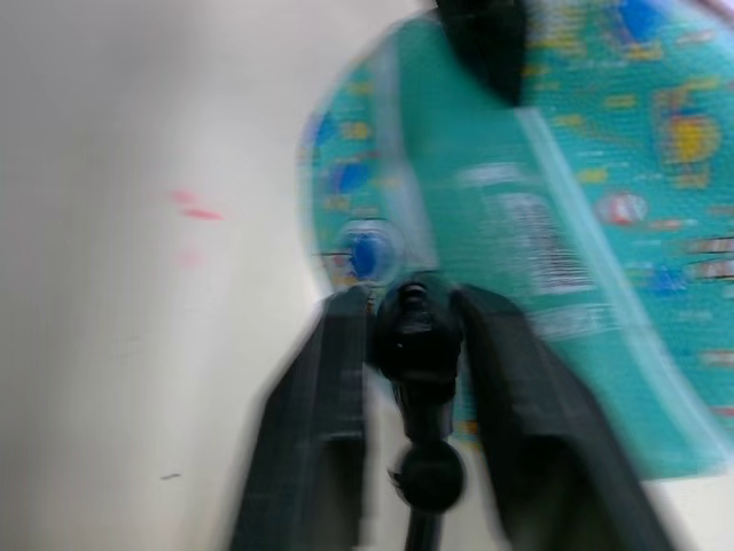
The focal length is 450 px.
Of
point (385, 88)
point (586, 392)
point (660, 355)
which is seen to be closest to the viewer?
point (586, 392)

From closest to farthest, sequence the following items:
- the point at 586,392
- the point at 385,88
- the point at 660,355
the point at 586,392, the point at 660,355, the point at 385,88

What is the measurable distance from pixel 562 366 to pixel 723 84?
116mm

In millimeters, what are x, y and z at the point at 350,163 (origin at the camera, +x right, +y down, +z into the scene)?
(-5, -38, 160)

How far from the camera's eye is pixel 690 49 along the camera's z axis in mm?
131

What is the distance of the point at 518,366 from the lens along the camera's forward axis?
0.230 feet

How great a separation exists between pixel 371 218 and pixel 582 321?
2.87 inches

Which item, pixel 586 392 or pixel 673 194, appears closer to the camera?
pixel 586 392

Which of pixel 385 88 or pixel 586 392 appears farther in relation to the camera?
pixel 385 88

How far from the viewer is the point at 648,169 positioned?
14.1 cm

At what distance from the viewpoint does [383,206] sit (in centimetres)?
15.3

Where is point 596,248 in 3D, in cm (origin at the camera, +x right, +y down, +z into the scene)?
(7.2, -0.7, 13.6)

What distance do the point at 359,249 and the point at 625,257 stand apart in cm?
8.2

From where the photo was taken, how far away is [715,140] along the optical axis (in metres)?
0.132

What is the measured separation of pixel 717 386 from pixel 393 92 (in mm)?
134

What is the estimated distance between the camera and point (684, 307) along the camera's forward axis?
12.5cm

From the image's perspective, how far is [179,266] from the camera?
19.4 cm

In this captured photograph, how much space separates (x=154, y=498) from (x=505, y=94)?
0.189 meters

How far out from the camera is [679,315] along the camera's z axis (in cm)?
12.5

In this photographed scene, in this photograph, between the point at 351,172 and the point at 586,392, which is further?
the point at 351,172

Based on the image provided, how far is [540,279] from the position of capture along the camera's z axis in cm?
13.4

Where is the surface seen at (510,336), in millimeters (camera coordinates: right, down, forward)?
(26, 11, 78)
